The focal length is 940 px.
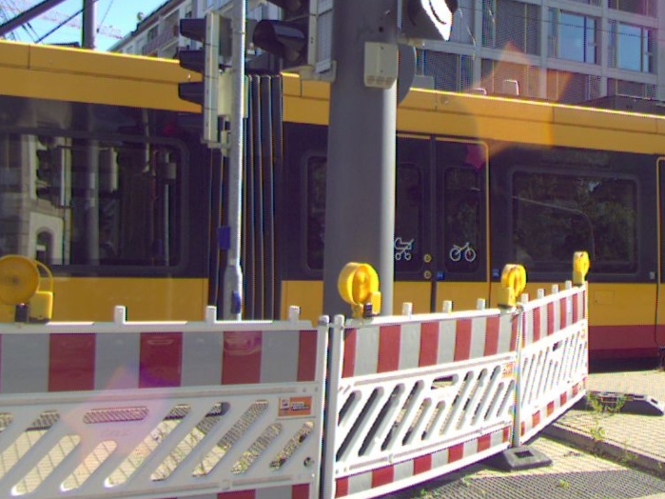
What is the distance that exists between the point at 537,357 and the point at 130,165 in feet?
14.6

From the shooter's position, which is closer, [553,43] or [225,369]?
[225,369]

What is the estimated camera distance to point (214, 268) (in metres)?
9.47

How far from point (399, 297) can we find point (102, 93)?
3.77 meters

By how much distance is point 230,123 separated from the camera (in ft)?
27.1

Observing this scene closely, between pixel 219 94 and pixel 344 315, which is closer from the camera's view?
pixel 344 315

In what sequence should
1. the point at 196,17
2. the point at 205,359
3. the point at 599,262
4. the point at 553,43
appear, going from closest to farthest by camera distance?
1. the point at 205,359
2. the point at 196,17
3. the point at 599,262
4. the point at 553,43

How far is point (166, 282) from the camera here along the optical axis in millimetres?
9438

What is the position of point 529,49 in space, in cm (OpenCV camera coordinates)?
(1019, -992, 4796)

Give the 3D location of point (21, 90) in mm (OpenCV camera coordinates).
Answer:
(-2881, -1412, 8768)

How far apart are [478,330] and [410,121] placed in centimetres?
464

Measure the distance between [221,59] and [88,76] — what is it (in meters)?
1.36

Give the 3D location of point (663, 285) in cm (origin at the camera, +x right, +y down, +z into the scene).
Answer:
(431, 45, 1207)

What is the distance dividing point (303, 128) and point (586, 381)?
3831 mm

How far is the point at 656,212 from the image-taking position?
41.2 feet

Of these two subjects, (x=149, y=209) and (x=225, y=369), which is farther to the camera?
(x=149, y=209)

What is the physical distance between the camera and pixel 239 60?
9.68 meters

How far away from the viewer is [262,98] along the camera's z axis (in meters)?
9.72

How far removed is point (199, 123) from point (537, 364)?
3.44 metres

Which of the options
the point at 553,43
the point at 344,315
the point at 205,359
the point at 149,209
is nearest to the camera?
the point at 205,359

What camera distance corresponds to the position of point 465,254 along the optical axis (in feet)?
35.8

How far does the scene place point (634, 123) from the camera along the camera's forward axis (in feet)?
39.1

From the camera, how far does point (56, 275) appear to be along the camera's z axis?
8835 mm
